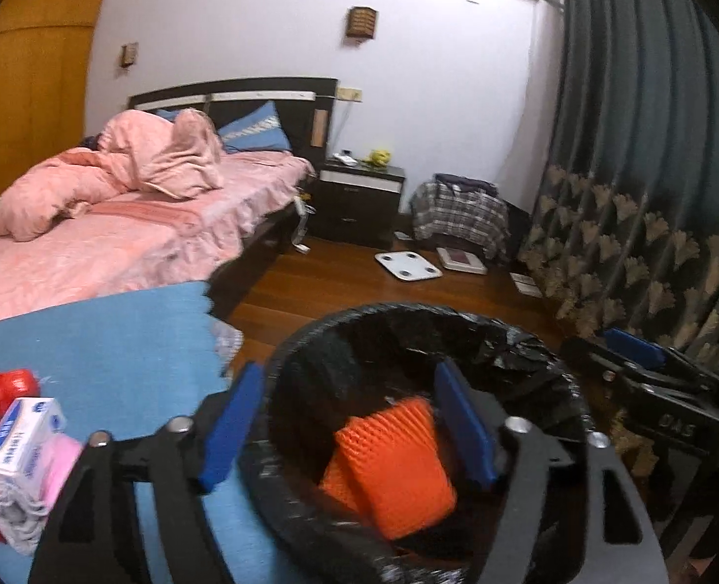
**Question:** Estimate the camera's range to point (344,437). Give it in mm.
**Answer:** 279

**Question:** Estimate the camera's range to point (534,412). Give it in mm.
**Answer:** 288

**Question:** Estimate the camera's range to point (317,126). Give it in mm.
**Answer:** 1796

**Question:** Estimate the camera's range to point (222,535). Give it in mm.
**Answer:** 140

